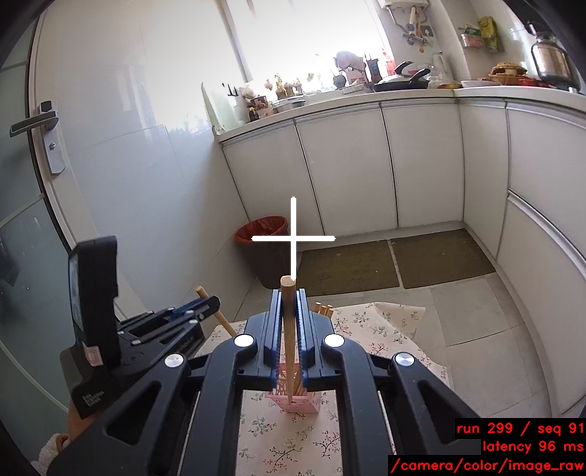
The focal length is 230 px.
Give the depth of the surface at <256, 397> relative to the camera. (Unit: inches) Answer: About 15.8 inches.
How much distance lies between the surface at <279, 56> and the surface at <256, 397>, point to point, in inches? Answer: About 75.3 inches.
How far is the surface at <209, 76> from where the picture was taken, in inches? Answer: About 38.0 inches.
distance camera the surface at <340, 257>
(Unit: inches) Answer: About 47.2 inches.
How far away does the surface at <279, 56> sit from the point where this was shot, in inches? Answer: About 49.2 inches.
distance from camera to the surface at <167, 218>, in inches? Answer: About 27.9 inches.
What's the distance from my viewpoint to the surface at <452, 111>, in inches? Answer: About 27.9 inches.
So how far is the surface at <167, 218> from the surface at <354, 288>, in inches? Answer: About 32.4 inches.
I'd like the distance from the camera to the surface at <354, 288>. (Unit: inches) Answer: About 38.2 inches.
